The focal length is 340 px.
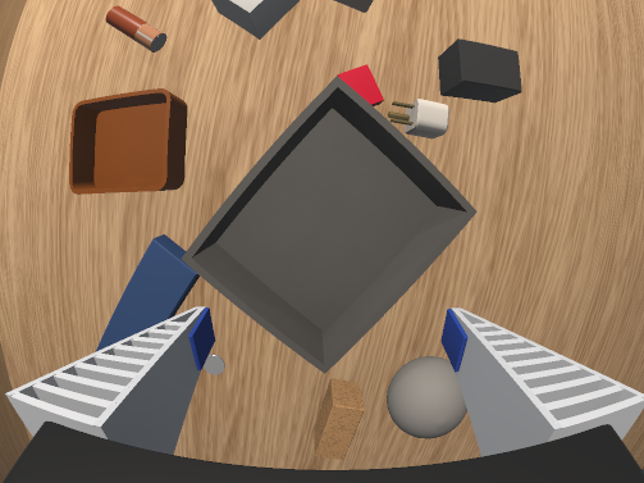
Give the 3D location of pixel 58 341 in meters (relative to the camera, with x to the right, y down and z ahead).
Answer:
(-0.278, 0.101, 0.266)

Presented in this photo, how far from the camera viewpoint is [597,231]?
26.2 cm

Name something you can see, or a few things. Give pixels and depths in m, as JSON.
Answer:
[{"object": "tray", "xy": [128, 142], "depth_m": 0.235}, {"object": "bin", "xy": [329, 227], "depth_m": 0.252}, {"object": "box", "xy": [338, 419], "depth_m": 0.239}, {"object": "coin", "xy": [214, 364], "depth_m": 0.270}, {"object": "plug", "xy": [423, 118], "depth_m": 0.209}, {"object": "block", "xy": [362, 83], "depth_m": 0.224}]

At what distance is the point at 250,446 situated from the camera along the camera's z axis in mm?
289

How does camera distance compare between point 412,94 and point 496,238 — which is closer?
point 412,94

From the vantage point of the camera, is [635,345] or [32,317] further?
[635,345]

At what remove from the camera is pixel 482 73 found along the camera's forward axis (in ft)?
0.643

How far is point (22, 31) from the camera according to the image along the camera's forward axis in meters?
0.208

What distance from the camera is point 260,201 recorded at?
0.811 ft

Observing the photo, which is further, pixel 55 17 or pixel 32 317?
pixel 32 317

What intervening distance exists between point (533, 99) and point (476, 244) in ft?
0.471

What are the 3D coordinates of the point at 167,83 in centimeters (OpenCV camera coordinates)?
(-12.5, -12.8, 23.1)

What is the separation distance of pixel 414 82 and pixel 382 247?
134 millimetres

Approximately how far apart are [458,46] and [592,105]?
7.12 inches

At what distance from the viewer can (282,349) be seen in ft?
0.889

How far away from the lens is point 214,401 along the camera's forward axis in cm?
27.9

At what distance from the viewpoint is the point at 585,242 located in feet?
0.866

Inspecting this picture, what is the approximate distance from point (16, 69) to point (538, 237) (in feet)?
1.802
